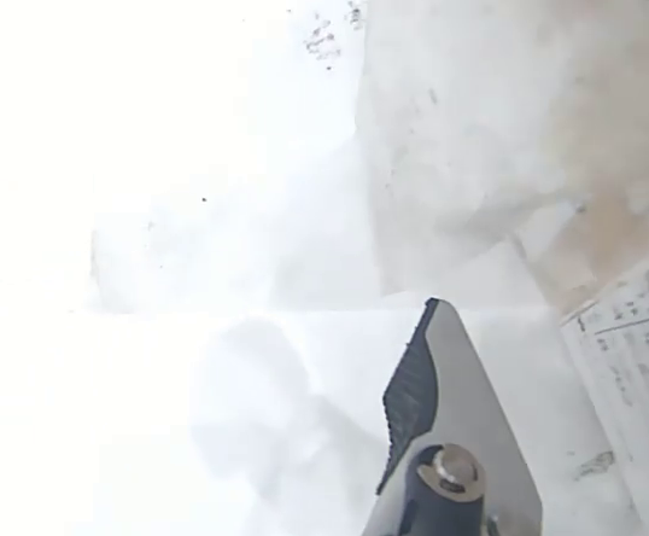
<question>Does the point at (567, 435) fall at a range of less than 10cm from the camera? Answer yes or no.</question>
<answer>No</answer>
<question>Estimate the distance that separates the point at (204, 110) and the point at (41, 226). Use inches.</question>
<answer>Around 3.6in</answer>
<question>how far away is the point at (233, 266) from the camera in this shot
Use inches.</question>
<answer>Around 8.8in</answer>
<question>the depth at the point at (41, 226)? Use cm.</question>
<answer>Around 24.2cm</answer>
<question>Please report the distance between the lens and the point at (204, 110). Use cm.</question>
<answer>Around 23.4cm</answer>
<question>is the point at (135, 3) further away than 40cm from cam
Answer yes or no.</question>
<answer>No</answer>
